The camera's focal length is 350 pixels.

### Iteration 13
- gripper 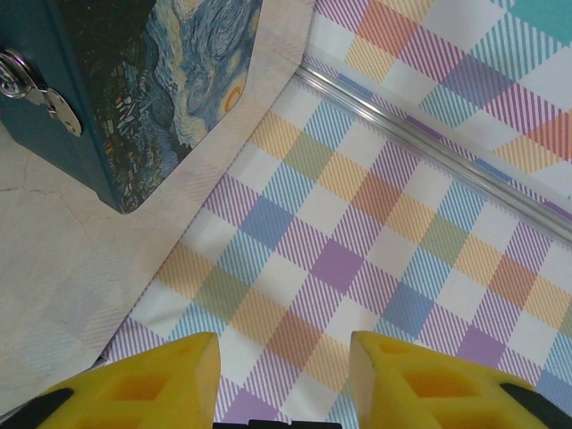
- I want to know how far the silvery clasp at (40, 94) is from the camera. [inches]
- 5.0 inches, roughly.

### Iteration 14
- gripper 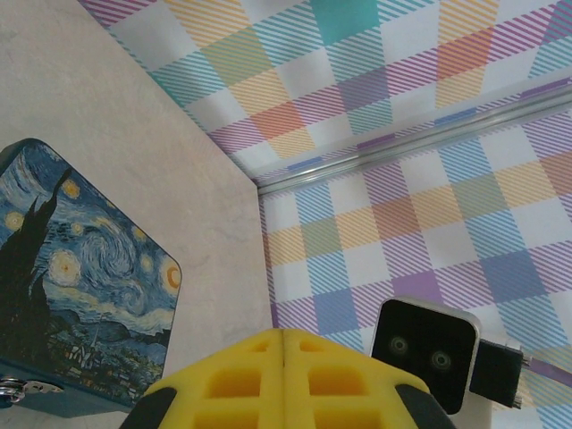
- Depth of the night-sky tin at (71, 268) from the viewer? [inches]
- Estimated at 8.8 inches.
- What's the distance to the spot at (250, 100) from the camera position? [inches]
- 25.2 inches or so.
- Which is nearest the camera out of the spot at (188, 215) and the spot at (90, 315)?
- The spot at (90, 315) sits closer.
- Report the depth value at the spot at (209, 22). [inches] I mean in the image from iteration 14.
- Somewhere near 19.2 inches.
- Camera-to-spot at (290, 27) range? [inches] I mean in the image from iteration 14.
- Somewhere near 20.3 inches.

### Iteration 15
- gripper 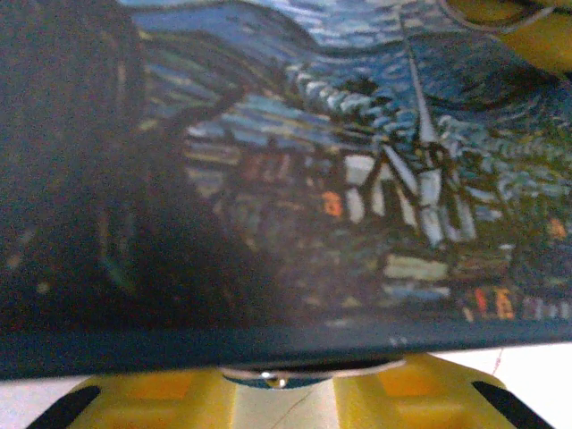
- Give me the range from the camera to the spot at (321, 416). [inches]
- Its depth is about 3.9 inches.
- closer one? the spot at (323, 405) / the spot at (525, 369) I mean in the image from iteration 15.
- It's the spot at (323, 405).
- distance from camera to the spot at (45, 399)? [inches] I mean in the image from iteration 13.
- Somewhere near 2.4 inches.
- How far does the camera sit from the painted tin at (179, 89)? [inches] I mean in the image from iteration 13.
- It's about 6.7 inches away.
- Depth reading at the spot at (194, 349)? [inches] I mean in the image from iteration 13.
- Depth: 3.1 inches.
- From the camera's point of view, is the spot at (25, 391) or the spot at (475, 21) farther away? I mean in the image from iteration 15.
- The spot at (25, 391) is further away.
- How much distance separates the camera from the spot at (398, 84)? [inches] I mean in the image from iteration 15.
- Its depth is about 1.8 inches.
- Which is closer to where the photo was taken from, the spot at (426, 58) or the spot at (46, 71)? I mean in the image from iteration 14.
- That would be the spot at (46, 71).
